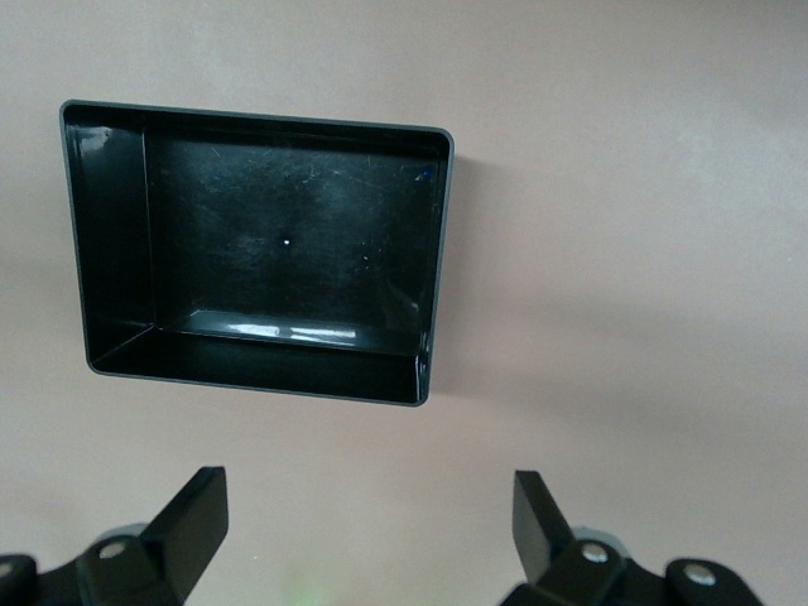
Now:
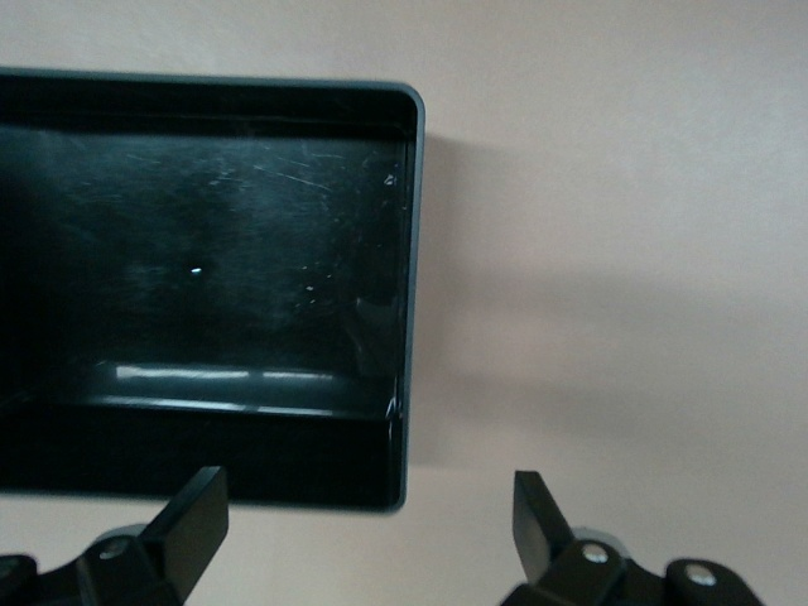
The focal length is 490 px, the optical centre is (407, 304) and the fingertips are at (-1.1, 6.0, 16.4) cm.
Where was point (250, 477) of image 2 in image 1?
[318, 381]
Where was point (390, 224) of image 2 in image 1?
[425, 215]
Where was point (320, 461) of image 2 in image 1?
[369, 376]
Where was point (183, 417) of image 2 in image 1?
[270, 345]
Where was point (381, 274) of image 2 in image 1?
[417, 250]
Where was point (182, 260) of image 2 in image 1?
[278, 234]
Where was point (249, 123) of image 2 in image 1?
[332, 142]
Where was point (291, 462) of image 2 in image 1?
[349, 375]
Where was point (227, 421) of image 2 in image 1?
[301, 349]
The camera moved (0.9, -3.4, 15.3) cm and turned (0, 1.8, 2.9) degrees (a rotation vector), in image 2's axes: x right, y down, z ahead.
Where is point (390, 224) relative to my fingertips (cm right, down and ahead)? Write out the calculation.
In image 1: (425, 215)
Lens distortion: small, but the shift is too small to rely on once the turn is undone
Estimated depth: about 34.6 cm
Right of the camera = (x - centre x) * depth / focal length = (390 - 407) * 34.6 / 490 = -1.2 cm
Down from the camera = (y - centre y) * depth / focal length = (224 - 304) * 34.6 / 490 = -5.6 cm
Offset = (right, down, depth) - fingertips = (-1.2, -5.6, 34.6) - (-1.1, 6.0, 16.4) = (-0.1, -11.6, 18.2) cm
Between the fingers? no
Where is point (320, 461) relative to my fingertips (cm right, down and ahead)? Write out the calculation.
In image 1: (369, 376)
Lens distortion: small
Without the rotation = (369, 376) rotated by (0, -1.8, -2.9) degrees = (357, 378)
Shift in y = 378 - 461 = -83 px
Pixels from centre = 378 - 304 = 74 px
Depth = (focal length * move down - pixels from centre * move ahead) / shift = (490 * (-3.4) - 74 * 15.3) / (-83) = (-1666 - 1132.2) / (-83) = -2798.2 / (-83) = 33.7 cm
Right of the camera = (x - centre x) * depth / focal length = (320 - 407) * 33.7 / 490 = -6.0 cm
Down from the camera = (y - centre y) * depth / focal length = (461 - 304) * 33.7 / 490 = 10.8 cm
Offset = (right, down, depth) - fingertips = (-6.0, 10.8, 33.7) - (-1.1, 6.0, 16.4) = (-4.9, 4.8, 17.3) cm
Between the fingers? no
